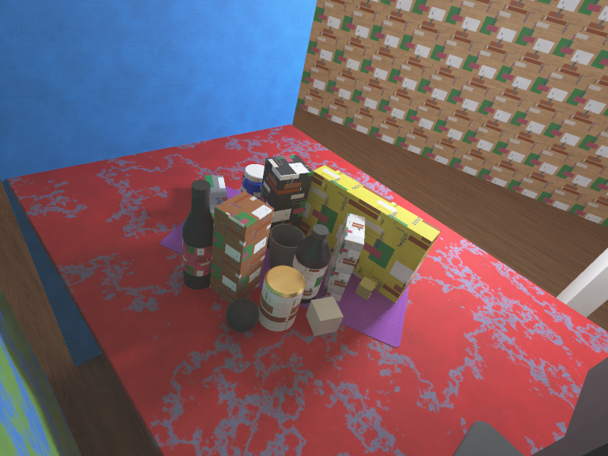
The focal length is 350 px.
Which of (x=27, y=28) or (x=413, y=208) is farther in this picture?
(x=413, y=208)

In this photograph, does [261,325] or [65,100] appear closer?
[261,325]

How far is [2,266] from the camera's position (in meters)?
1.62

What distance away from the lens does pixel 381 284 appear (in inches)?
30.64

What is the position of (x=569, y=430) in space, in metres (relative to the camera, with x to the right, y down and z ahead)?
(0.379, 0.289, 0.499)

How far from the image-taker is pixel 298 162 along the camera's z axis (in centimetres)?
75.3

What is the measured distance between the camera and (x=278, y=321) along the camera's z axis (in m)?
0.64

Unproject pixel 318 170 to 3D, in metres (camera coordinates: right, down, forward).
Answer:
(0.033, -0.128, 0.776)

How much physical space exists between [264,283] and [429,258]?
0.52 m

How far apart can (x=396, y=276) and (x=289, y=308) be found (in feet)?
0.85

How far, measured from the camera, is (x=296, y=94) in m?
1.32

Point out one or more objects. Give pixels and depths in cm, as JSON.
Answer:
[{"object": "box", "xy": [239, 245], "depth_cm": 58.5}, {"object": "can", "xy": [280, 298], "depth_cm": 59.4}]

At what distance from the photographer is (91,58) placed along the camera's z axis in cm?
80.1

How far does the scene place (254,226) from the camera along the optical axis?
0.58 meters

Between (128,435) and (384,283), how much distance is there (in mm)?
1093

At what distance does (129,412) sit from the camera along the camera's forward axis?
4.187 feet

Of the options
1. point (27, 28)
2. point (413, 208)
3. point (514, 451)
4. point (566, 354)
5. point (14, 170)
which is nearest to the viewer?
point (514, 451)

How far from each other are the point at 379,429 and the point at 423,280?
15.55 inches
